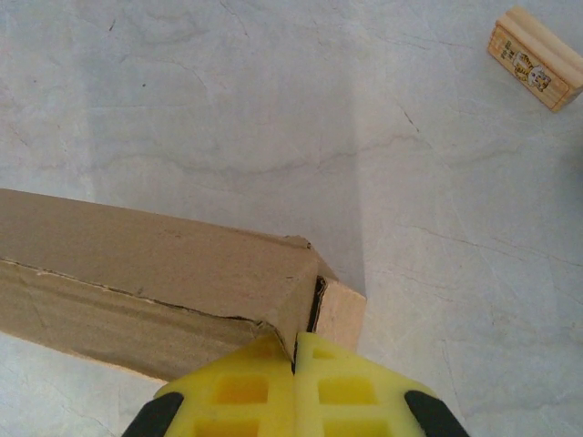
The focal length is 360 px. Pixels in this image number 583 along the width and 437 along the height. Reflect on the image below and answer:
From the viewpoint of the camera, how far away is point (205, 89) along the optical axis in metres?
0.293

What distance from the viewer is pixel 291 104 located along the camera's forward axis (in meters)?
0.267

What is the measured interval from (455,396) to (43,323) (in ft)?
0.680

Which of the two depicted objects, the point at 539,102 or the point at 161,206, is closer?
the point at 539,102

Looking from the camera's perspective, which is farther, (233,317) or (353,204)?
(353,204)

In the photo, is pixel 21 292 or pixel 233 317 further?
pixel 21 292

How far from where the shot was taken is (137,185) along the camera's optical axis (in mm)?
295

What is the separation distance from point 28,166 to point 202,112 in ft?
0.612

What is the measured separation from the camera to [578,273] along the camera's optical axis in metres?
0.196

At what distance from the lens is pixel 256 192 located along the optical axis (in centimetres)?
26.2

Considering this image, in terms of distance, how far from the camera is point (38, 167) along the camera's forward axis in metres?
0.332

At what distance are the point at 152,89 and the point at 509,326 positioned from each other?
0.317m

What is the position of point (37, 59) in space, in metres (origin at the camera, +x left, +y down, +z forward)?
(0.253, -0.163, 0.360)

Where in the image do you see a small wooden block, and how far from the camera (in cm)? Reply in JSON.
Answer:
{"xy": [537, 56], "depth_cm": 19.7}

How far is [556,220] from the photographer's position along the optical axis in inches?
8.03

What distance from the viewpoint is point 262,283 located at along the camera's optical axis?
94 mm

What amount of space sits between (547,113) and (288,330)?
0.223 m

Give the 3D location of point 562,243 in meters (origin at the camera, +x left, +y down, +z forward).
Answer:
(-0.156, 0.013, 0.201)
